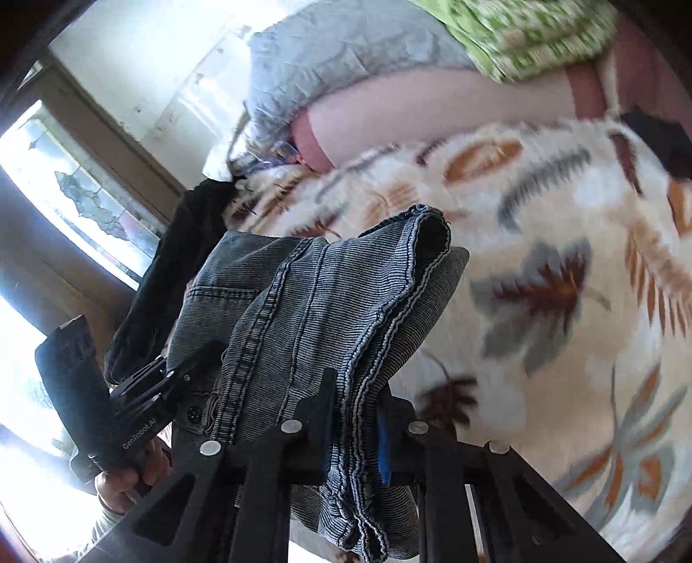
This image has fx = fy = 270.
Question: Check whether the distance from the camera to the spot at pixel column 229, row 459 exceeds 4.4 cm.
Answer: yep

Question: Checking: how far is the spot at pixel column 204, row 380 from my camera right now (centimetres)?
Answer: 17.5 cm

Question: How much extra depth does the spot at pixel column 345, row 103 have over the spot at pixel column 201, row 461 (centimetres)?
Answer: 42.9 cm

